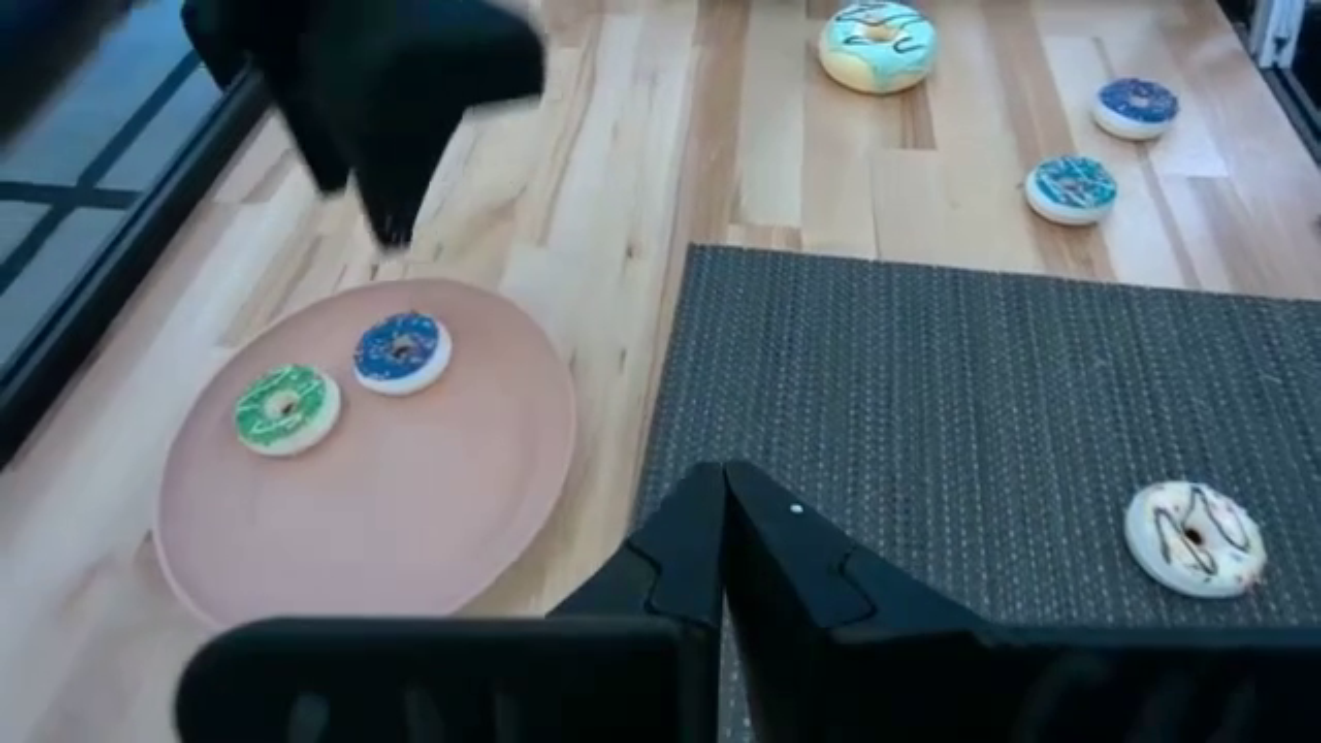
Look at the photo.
The blue donut at (397, 347) is roughly 46 millimeters across.
Relative to the camera, the blue donut at (397, 347) sits at a depth of 344 millimeters.
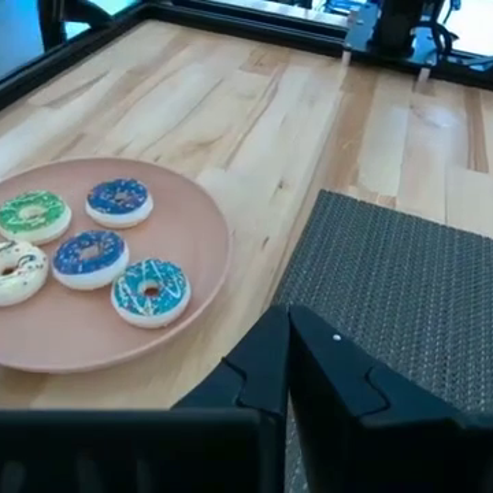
The blue-iced donut at (89, 262) is roughly 46 millimeters across.
Relative to the camera, the pink plate at (59, 334) sits at a depth of 262 millimeters.
